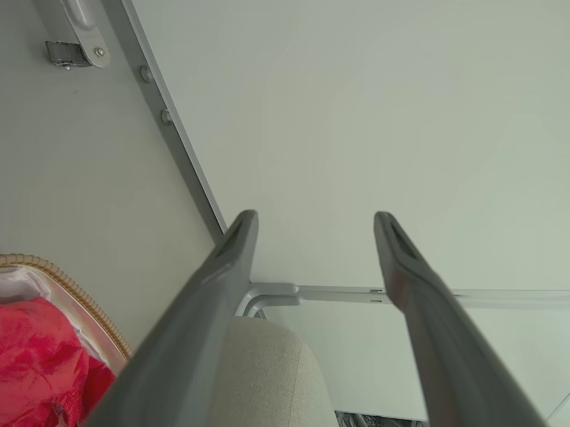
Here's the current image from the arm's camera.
point (551, 157) distance to camera (inches) = 19.0
point (388, 363) farther than point (569, 323) by (inches) = 15.0
depth to point (49, 19) (inches) = 17.7
point (388, 363) to point (530, 185) dist (inches) = 34.1
